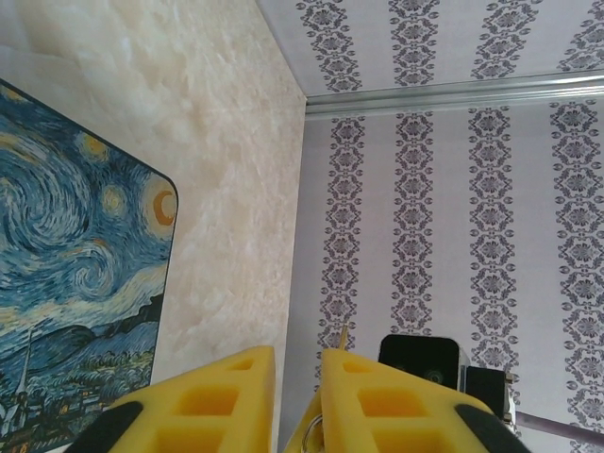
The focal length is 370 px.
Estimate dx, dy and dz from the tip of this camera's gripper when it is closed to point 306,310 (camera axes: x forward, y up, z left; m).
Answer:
(0.623, -0.121, -0.019)

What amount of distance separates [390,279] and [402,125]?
308 mm

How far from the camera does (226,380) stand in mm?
73

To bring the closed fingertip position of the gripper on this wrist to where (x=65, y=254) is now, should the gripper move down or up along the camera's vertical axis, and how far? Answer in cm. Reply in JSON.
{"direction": "up", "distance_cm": 2.4}

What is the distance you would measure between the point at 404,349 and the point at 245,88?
0.39m

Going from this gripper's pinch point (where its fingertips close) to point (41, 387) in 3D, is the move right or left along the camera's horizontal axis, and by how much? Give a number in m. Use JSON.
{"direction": "left", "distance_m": 0.097}

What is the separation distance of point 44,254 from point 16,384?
0.05 m

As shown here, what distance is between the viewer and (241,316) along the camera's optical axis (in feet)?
1.54

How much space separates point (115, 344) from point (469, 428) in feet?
0.53

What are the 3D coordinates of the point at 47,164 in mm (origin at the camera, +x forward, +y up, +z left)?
(139, 25, 94)

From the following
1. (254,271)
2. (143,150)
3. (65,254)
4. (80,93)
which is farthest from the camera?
(254,271)

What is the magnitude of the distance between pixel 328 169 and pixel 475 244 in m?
0.31

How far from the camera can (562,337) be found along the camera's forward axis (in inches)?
23.18

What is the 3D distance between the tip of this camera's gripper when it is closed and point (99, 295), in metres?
0.11

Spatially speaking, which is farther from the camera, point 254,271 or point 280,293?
point 280,293

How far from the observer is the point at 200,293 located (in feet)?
1.25

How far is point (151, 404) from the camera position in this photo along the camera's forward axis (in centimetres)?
6.4

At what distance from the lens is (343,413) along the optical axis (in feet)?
0.20

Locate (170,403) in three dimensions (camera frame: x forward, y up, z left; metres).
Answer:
(0.064, -0.030, 0.022)

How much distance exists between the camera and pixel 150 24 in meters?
0.30

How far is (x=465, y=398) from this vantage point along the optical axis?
6.7 centimetres

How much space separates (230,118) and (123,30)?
6.73 inches

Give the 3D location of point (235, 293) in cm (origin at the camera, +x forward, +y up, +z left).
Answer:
(45.3, -7.8, 7.3)

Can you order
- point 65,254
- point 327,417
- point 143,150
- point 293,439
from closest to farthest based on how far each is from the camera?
1. point 327,417
2. point 293,439
3. point 65,254
4. point 143,150

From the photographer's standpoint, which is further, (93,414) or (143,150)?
(143,150)

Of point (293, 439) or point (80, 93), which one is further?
point (80, 93)

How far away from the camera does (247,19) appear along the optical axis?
0.47 meters
